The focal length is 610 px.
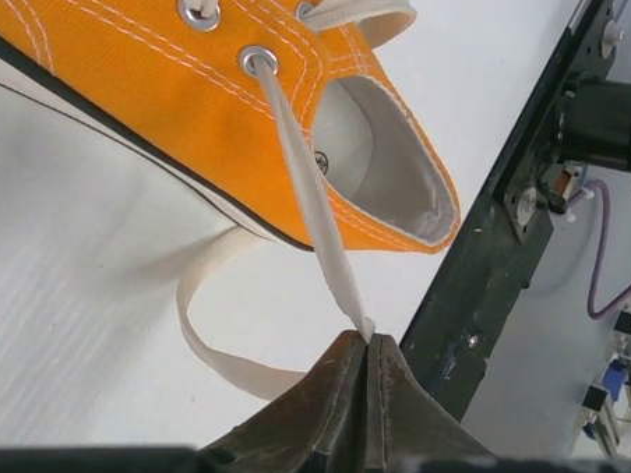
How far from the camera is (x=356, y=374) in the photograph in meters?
0.111

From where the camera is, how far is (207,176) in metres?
0.178

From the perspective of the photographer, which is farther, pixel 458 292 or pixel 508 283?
pixel 508 283

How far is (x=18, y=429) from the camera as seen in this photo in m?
0.196

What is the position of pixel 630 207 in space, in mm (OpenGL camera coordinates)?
(385, 37, -702)

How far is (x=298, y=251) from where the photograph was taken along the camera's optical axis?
27.3cm

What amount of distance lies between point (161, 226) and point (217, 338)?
56 mm

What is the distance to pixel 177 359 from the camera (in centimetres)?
23.6

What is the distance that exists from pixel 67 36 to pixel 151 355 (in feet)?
0.405

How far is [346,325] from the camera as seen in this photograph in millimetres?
314

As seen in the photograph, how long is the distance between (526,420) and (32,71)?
1.914ft

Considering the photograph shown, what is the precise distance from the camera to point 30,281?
0.616 feet

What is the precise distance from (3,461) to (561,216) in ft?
1.762

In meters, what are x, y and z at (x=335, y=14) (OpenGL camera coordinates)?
(0.006, 0.055, -0.155)

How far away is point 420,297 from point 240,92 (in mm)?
231

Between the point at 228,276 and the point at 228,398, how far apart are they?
0.056 meters

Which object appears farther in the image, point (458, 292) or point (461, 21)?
point (458, 292)

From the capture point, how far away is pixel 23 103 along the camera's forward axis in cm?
17.6

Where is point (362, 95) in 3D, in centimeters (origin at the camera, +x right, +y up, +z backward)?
(1.6, 4.5, -19.7)

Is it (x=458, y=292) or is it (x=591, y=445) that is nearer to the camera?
(x=458, y=292)

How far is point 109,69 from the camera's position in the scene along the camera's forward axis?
14.5 cm

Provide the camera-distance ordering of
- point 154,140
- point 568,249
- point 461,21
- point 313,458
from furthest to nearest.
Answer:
point 568,249 > point 461,21 > point 154,140 > point 313,458

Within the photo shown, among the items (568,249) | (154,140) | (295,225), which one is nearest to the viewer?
(154,140)
